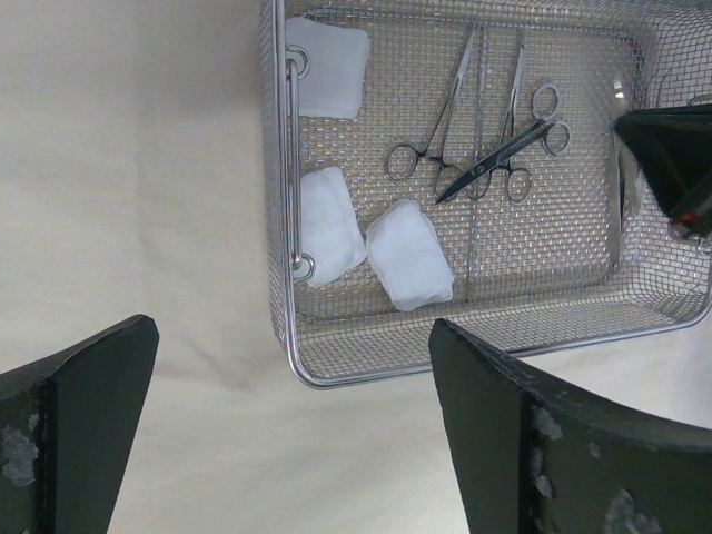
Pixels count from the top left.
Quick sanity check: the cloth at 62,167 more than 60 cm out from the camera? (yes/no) no
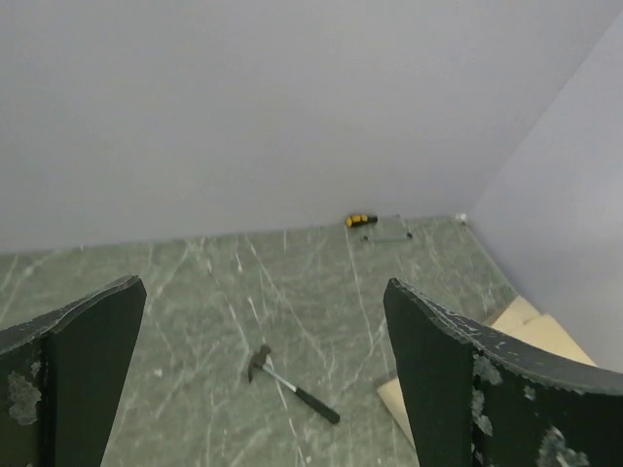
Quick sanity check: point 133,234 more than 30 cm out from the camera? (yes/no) yes
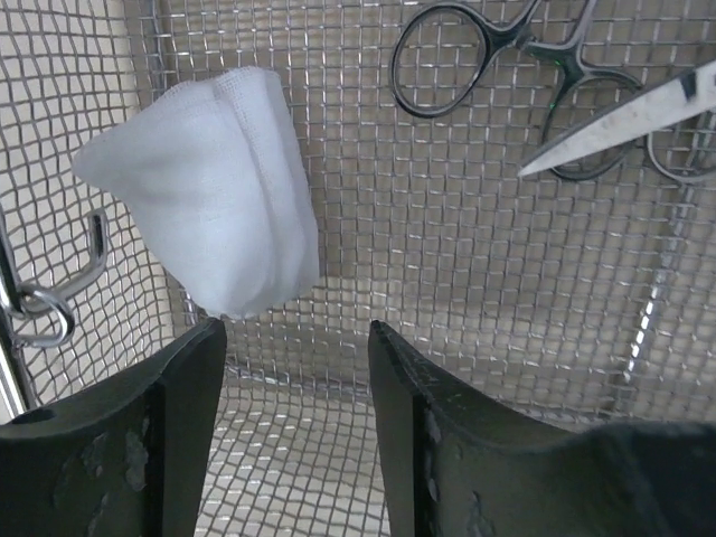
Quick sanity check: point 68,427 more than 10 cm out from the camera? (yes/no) no
